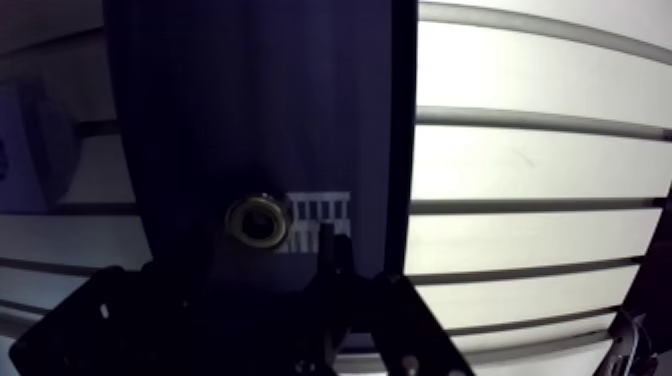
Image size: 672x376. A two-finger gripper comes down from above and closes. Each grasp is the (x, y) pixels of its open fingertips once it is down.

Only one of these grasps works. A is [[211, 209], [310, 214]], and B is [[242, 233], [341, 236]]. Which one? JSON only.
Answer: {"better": "A", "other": "finger_hits_object"}

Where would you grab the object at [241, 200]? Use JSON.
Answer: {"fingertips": [[207, 198], [314, 238]]}

